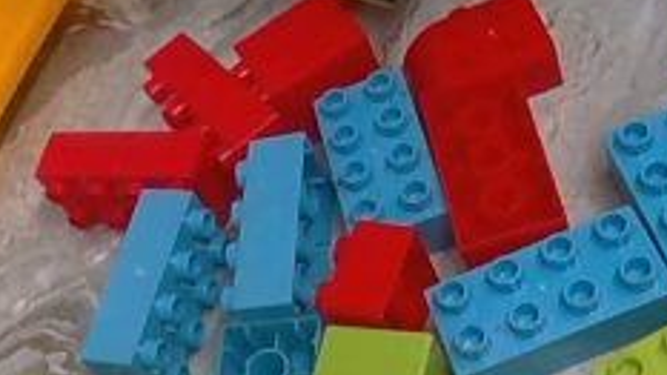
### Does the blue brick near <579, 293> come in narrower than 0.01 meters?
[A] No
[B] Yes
A

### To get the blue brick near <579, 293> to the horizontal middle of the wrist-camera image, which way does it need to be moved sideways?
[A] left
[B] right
A

